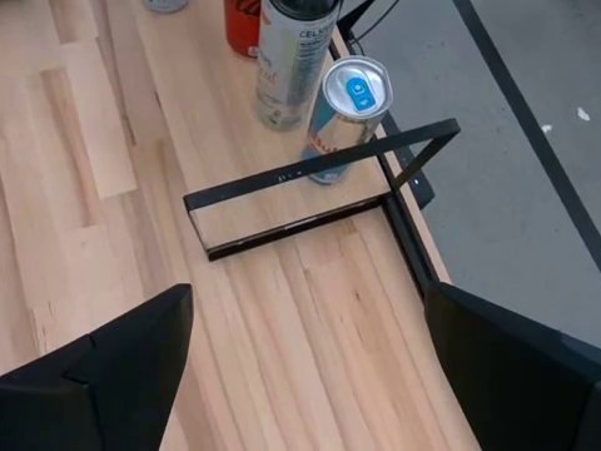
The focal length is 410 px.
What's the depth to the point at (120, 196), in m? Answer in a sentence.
The point at (120, 196) sits 0.428 meters from the camera.
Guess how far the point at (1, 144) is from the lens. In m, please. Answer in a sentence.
The camera depth at the point at (1, 144) is 0.424 meters.
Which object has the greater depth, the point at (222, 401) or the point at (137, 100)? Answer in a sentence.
Between the point at (222, 401) and the point at (137, 100), the more distant from the lens is the point at (137, 100).
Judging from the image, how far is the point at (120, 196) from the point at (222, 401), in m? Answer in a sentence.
A straight line from the point at (120, 196) to the point at (222, 401) would be 0.239 meters long.
